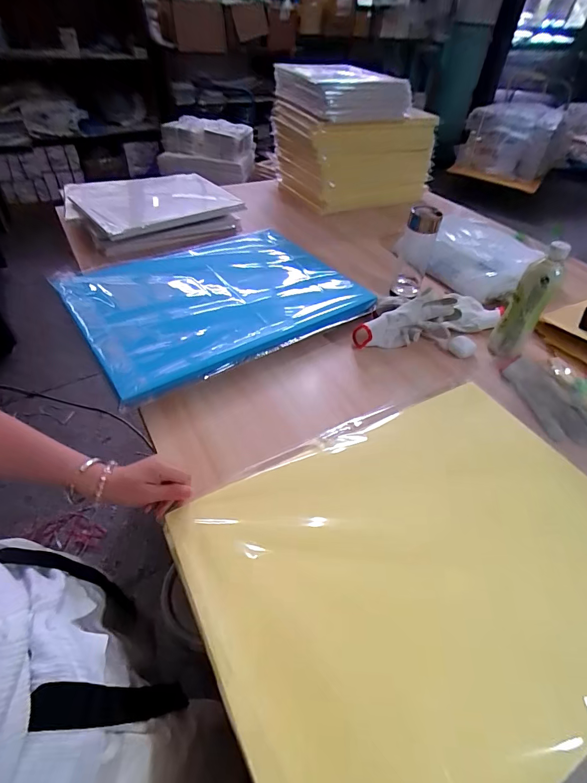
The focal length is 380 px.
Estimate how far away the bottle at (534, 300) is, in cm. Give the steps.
Opposite edges: (562, 241), (497, 358)
True size ≈ 24.0 cm
Size in pixels = √((562 - 497)² + (358 - 241)²) = 134 px
Depth = focal length · true size / size in pixels = 380 · 24.0 / 134 = 68.1 cm
